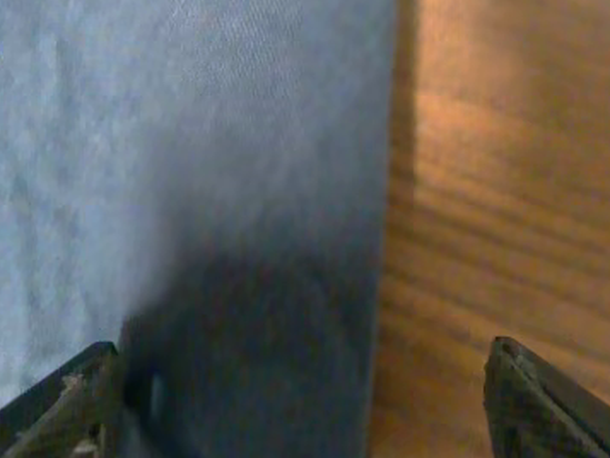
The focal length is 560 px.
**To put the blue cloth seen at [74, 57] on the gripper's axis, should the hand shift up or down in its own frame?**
up

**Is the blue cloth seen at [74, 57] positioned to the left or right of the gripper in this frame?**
left

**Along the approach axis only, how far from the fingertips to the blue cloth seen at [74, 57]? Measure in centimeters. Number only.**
4.7

